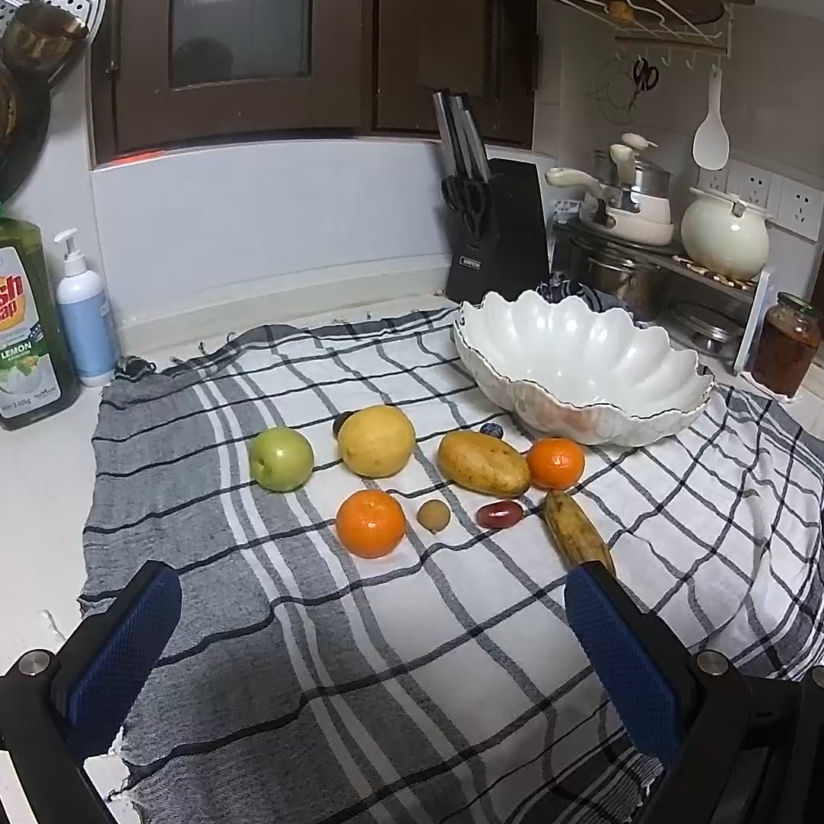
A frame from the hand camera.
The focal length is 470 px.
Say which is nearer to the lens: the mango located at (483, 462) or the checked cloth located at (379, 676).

the checked cloth

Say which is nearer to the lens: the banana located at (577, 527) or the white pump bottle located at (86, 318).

the banana

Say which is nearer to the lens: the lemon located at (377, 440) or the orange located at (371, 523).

the orange

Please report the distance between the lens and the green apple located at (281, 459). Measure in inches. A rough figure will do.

around 13 inches

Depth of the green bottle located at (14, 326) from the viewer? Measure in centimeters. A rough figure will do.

around 37 centimeters

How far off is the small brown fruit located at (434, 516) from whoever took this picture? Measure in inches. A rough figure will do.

around 13 inches

